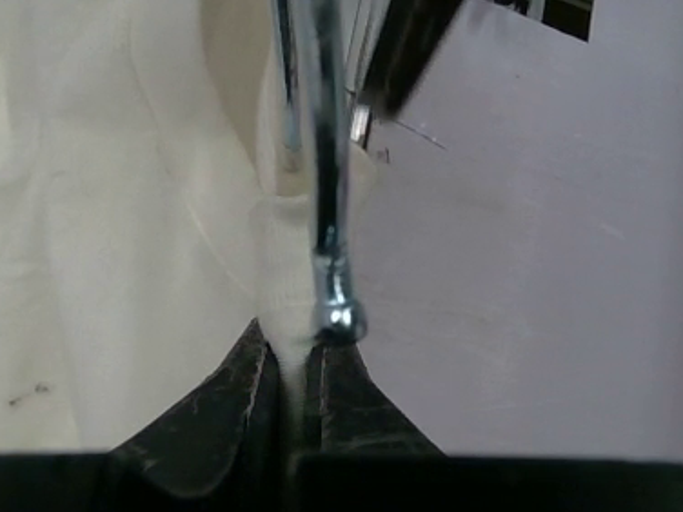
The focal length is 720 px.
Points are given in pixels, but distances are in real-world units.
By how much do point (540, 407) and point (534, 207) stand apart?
0.375 feet

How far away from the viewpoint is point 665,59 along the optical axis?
0.465m

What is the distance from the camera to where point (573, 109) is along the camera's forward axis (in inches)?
17.15

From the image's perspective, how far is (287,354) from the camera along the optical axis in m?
0.126

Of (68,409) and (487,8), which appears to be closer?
(68,409)

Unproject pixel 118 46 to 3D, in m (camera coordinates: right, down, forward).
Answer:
(-0.105, -0.099, 0.333)

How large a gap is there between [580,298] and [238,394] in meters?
0.353

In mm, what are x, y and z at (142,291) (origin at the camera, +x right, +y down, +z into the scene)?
(-92, 16, 328)

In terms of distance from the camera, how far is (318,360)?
0.118 m

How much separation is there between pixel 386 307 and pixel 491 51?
0.548ft

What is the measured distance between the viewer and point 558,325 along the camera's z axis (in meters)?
0.411

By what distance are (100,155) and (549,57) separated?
27.2cm

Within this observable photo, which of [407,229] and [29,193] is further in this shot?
[407,229]

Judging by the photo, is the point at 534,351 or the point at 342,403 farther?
the point at 534,351

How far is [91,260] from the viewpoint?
1.055ft

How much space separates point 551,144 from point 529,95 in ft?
0.105

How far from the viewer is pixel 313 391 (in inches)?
4.08

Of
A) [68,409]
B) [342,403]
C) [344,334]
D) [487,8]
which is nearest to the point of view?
[342,403]

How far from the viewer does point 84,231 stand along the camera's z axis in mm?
322

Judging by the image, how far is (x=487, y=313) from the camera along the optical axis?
0.398 m

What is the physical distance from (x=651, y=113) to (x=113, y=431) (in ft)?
1.215

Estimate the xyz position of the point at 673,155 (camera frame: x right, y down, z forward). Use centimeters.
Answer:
(21.1, -6.4, 45.5)

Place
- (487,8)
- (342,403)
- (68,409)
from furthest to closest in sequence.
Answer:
(487,8), (68,409), (342,403)
